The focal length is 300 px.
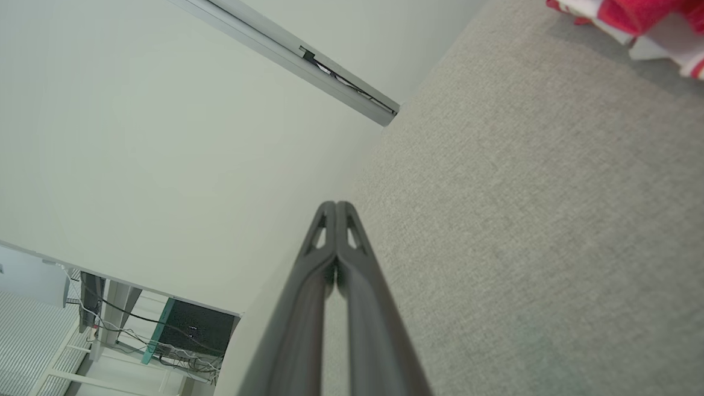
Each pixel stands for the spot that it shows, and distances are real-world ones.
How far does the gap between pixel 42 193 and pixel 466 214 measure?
1.143 m

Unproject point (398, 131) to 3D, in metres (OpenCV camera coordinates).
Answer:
(0.057, -0.083, 0.368)

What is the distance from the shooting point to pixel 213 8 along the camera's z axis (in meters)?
0.545

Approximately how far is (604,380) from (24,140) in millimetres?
1123

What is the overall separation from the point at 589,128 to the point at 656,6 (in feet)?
0.216

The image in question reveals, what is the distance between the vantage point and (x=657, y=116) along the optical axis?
13.4cm

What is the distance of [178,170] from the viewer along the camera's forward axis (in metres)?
0.768

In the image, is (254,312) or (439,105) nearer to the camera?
(439,105)

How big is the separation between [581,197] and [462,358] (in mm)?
106

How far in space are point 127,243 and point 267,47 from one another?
31.69 inches

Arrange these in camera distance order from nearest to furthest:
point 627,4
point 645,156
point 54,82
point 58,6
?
point 627,4, point 645,156, point 58,6, point 54,82

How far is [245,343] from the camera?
54.6cm

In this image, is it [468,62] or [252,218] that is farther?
[252,218]

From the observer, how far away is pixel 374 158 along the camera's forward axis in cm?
39.2

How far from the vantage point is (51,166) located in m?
0.738

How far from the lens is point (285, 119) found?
0.690m

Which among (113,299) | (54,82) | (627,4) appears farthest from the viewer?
(113,299)

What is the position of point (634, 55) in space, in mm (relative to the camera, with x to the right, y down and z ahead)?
(143, -72, 147)

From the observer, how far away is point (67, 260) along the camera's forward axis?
0.953m

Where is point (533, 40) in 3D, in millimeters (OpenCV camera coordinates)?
(136, -119, 222)

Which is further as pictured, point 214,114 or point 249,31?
point 214,114

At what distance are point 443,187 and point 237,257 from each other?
0.911 m

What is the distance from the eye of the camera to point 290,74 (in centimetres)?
62.6
